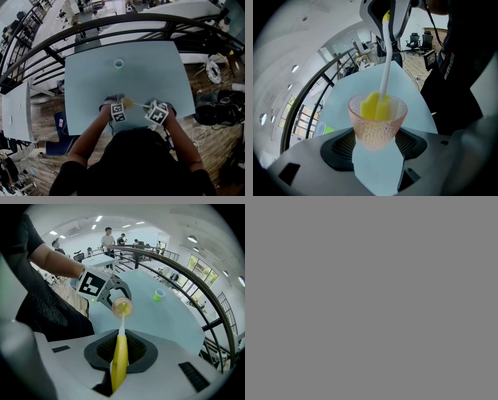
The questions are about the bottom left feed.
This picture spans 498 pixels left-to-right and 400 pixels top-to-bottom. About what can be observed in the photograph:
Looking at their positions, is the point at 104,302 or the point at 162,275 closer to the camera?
the point at 104,302

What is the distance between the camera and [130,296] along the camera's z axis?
0.746ft

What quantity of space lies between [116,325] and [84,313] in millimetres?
1273

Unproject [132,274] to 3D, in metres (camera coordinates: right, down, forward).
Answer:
(0.132, -0.330, 0.670)

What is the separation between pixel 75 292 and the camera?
1.689 m

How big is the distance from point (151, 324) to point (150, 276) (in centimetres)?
58.8

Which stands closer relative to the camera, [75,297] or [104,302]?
[104,302]

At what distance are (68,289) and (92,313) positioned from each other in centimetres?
249.7

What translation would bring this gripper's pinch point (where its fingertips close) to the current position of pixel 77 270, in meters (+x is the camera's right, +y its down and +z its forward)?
(-0.153, -0.165, 0.058)

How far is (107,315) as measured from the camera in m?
0.382

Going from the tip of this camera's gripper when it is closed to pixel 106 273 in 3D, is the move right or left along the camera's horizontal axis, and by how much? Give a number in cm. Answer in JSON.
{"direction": "left", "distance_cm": 2.9}

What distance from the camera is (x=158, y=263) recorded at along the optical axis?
2954mm

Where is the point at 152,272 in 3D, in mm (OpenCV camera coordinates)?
(1729, -1617, 2848)

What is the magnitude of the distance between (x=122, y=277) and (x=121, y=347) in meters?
0.669

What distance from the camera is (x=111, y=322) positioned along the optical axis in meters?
0.356

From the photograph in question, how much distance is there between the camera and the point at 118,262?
1.203m

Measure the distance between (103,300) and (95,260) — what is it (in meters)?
1.598

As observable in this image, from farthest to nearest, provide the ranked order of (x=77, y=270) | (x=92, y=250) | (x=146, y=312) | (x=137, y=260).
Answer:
(x=92, y=250) > (x=137, y=260) > (x=146, y=312) > (x=77, y=270)

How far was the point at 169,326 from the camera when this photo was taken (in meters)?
0.317

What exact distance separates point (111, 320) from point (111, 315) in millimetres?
36

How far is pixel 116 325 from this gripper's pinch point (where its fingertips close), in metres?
0.261

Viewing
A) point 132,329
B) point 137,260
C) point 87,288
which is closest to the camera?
point 87,288

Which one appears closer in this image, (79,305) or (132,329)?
(132,329)

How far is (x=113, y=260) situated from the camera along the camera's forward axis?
3.777 feet

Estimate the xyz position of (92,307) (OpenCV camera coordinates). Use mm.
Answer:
(-224, 49, 420)

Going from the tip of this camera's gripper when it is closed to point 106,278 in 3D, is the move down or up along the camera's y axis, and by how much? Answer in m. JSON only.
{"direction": "up", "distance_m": 0.110}

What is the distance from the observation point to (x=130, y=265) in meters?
2.426
